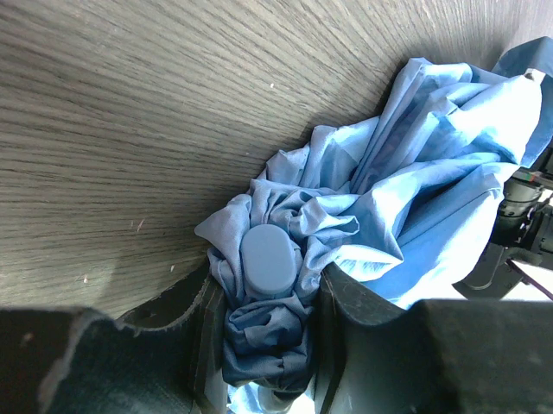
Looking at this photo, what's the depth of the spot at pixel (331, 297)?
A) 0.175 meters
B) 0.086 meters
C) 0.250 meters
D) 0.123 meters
B
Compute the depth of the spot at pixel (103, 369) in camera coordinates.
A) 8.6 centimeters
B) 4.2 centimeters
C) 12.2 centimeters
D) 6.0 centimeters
B
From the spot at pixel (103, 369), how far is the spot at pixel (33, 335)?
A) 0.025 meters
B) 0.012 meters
B
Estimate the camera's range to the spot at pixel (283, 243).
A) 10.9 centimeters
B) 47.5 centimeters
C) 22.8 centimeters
A
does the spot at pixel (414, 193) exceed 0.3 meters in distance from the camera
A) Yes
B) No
B
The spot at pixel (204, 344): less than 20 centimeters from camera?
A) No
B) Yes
B
